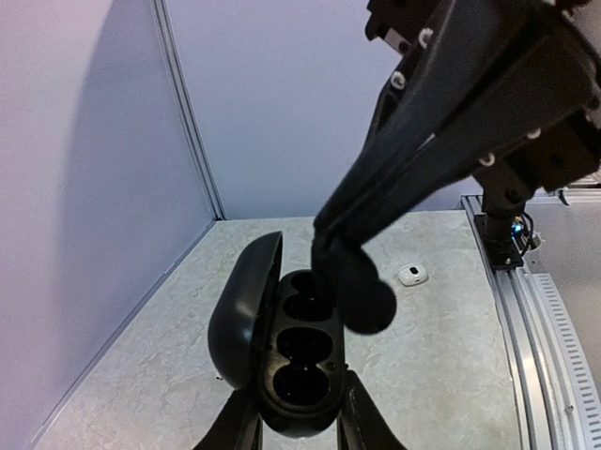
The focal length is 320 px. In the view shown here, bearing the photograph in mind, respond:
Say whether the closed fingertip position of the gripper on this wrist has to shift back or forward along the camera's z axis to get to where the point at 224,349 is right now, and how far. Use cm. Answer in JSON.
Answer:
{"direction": "back", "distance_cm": 2.1}

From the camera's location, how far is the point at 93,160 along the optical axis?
1.878 feet

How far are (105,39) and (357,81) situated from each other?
61.2 cm

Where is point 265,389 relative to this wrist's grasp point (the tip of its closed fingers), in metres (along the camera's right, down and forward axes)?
(-0.009, -0.010, -0.019)

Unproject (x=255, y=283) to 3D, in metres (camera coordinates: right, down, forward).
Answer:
(-0.012, 0.017, 0.087)

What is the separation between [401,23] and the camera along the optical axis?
4.22 inches

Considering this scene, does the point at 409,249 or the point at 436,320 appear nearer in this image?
the point at 436,320

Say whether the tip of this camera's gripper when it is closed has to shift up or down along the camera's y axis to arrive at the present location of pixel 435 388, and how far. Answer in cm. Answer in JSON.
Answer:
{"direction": "down", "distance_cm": 17.1}

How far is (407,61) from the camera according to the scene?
0.096 meters

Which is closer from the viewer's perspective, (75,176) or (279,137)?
(75,176)

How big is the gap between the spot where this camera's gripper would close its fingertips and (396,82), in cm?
10.7

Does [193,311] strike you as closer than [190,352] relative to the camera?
No

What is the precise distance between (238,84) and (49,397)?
85.1 cm

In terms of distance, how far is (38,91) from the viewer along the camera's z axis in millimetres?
427

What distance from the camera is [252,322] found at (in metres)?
0.075

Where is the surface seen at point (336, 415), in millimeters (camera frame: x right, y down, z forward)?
(10, 52, 75)

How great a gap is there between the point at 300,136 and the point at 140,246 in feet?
1.609

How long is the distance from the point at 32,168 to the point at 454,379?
2.484 ft

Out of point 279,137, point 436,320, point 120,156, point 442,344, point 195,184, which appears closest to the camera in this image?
point 442,344

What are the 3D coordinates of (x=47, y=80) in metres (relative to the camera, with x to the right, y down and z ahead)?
(-0.482, -0.272, 0.443)

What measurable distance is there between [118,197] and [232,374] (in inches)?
27.40

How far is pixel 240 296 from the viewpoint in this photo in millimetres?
82

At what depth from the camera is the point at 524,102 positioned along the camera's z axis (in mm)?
54

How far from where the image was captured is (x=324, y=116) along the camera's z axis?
77.9cm

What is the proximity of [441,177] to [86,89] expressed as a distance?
28.71 inches

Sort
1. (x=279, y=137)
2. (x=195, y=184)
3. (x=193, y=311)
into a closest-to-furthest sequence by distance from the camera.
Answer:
(x=193, y=311) < (x=279, y=137) < (x=195, y=184)

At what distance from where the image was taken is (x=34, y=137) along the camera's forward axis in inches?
16.98
